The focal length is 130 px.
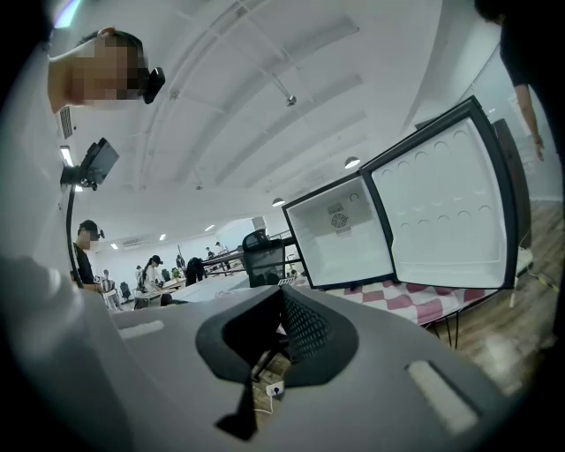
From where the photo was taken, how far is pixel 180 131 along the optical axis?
2.037 m

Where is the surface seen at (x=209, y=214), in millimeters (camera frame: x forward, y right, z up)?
(4856, -2879, 452)

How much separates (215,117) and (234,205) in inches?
133.53

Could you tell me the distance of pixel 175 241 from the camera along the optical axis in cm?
440.5

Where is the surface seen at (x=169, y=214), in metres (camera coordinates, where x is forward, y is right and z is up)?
(3.863, -4.014, 0.406)

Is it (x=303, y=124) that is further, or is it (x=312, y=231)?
(x=303, y=124)

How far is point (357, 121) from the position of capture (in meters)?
3.171

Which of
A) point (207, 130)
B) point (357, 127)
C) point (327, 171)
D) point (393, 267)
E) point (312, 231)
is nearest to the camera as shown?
point (393, 267)

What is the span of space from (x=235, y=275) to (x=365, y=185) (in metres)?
1.674

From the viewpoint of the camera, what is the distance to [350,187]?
0.575m

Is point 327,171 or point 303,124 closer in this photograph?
point 303,124

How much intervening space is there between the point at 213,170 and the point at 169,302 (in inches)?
171.87

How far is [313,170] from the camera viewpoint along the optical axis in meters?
4.716

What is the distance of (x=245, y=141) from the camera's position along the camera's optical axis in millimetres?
3170

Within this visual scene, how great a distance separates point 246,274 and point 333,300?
155.9 cm

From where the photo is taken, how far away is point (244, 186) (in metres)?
5.214

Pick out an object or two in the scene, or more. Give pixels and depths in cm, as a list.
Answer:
- fridge (339, 233): 74.4 cm

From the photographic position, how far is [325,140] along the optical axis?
3.884 metres
